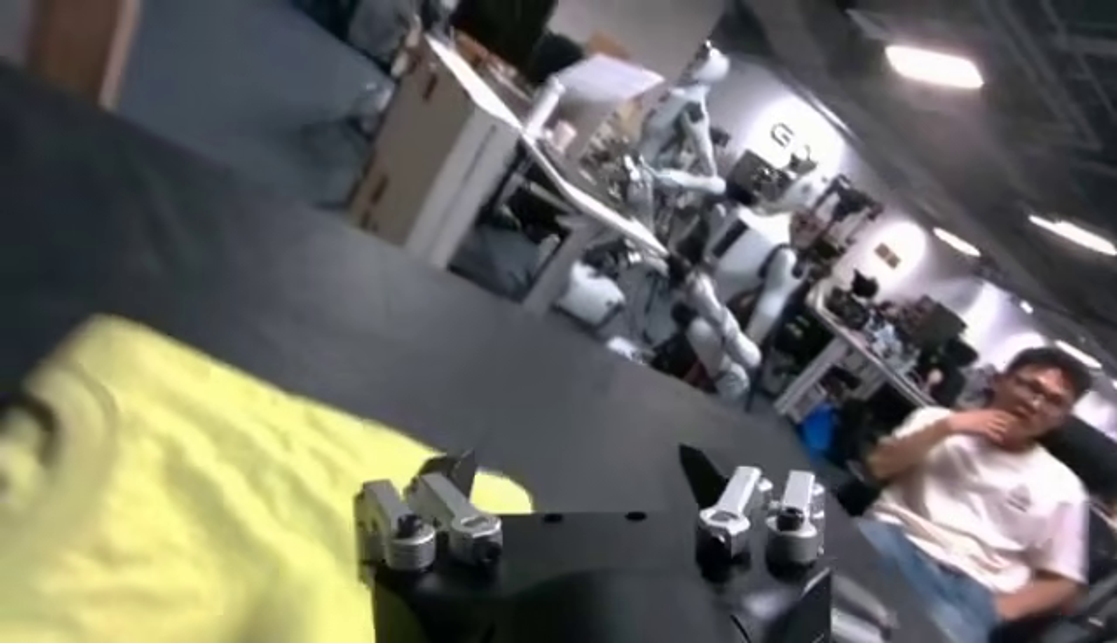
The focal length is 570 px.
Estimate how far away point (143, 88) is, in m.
2.369
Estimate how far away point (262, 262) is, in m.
0.441
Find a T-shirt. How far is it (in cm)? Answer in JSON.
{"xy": [990, 507], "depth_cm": 133.3}
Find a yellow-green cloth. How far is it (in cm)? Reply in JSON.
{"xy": [177, 530], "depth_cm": 24.2}
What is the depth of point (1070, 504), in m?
1.284
